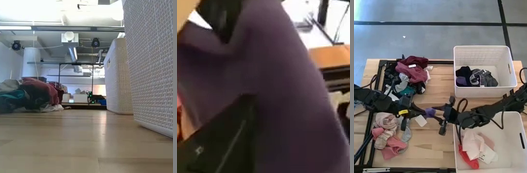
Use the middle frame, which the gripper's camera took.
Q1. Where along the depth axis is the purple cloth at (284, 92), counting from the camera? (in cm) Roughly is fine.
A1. It's about 11 cm away.

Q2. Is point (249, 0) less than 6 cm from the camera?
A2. no

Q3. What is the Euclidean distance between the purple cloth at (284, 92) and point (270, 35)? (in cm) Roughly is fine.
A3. Somewhere around 2 cm.

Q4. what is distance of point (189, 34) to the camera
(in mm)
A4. It's about 123 mm away.

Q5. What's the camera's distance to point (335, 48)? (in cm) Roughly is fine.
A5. About 77 cm from the camera.

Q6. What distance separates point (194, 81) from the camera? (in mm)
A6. 128 mm.

